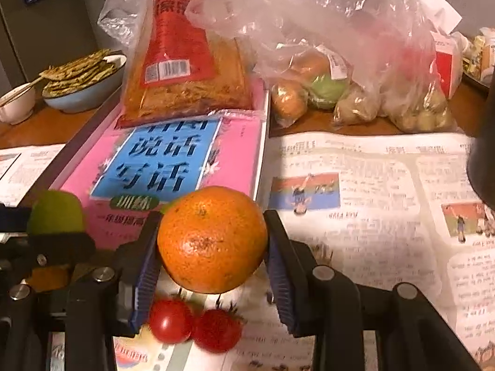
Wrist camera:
[request] The orange at 213,230 and the red tomato at 171,319: which of them is farther from the lens?
[reply] red tomato
[request] Check whether the width of the orange at 213,230 is under 7 centimetres. (yes/no)
[reply] Yes
[request] How far does the orange at 213,230 sit from the green fruit at 57,211, in cm? Roughly is fine. Just the number.
[reply] 11
